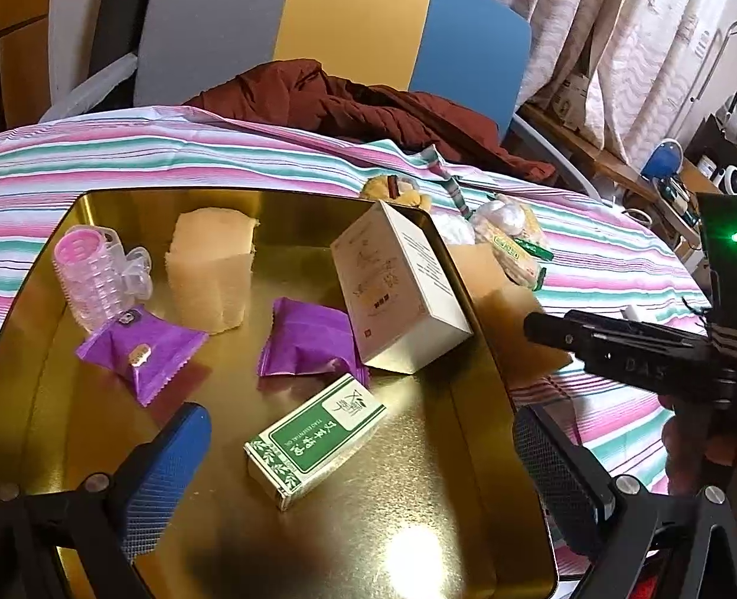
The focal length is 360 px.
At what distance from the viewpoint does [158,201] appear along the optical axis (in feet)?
0.742

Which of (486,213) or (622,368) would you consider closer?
(622,368)

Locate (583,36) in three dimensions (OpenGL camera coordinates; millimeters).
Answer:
(808, 970, -901)

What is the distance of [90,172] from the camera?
0.291 m

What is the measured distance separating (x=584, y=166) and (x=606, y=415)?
1012mm

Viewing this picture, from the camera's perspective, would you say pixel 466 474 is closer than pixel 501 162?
Yes

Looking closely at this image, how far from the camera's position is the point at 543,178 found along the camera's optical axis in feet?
2.255

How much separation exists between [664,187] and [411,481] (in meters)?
2.046

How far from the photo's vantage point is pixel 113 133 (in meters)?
0.341

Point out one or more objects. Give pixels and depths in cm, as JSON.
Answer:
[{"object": "pale sponge block", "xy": [209, 269], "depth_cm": 19.2}, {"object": "pink roller", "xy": [94, 274], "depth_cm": 16.0}, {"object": "green box", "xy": [316, 440], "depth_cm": 15.7}, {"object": "gold tin", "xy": [222, 581], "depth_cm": 12.4}, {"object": "white box", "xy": [398, 287], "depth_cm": 20.2}]

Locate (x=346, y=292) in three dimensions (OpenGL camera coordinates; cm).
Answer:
(-1.4, 0.5, -23.1)

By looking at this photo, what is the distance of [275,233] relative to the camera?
27.3cm

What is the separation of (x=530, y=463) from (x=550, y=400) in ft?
0.586

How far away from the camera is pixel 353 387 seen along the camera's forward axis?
185 millimetres

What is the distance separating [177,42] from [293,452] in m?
0.997

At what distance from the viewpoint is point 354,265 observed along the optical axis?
0.233m

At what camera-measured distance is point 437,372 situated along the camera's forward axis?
243mm

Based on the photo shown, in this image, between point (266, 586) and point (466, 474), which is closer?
point (266, 586)
